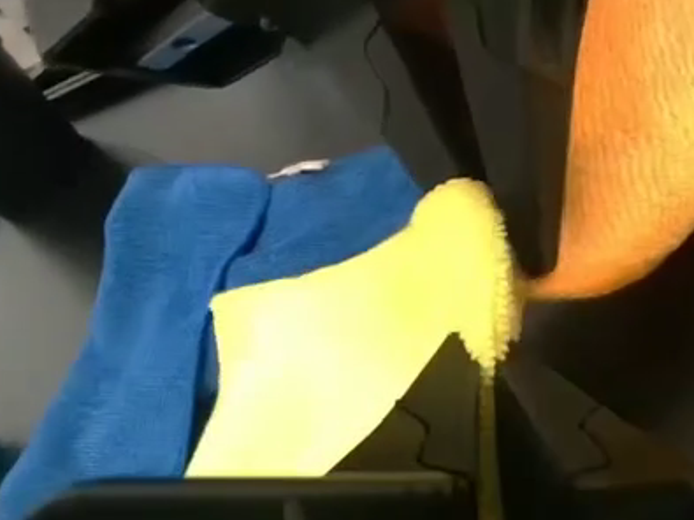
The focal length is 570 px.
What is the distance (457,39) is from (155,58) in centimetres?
9.1

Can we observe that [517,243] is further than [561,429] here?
Yes

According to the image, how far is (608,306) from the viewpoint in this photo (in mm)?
160

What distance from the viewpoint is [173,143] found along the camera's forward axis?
37.7cm

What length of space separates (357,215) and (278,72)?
164 millimetres

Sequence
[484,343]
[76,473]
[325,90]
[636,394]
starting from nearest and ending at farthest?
[484,343], [636,394], [76,473], [325,90]

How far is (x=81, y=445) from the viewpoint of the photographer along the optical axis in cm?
22.6

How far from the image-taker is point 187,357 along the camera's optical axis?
22.6 centimetres

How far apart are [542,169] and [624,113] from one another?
0.099 feet

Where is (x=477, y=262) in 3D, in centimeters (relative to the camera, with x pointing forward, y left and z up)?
(10.4, -2.4, 0.0)

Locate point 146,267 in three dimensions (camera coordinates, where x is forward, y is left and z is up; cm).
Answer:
(27.5, 9.0, -0.4)

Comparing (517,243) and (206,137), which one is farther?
(206,137)

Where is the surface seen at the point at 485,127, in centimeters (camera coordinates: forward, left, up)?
(9.7, -2.4, 2.3)

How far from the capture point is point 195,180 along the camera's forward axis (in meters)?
0.29

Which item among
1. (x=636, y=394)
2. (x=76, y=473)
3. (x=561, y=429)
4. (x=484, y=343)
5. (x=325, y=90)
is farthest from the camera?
(x=325, y=90)

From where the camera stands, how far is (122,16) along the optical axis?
141 mm

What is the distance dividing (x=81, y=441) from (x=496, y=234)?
7.54 inches

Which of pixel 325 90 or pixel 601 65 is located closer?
pixel 601 65

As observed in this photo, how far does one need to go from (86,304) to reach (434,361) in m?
0.28

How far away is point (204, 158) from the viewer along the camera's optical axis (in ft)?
1.13

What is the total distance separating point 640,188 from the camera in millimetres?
112

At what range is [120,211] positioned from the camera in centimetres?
29.7

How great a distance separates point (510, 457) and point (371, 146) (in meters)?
0.20
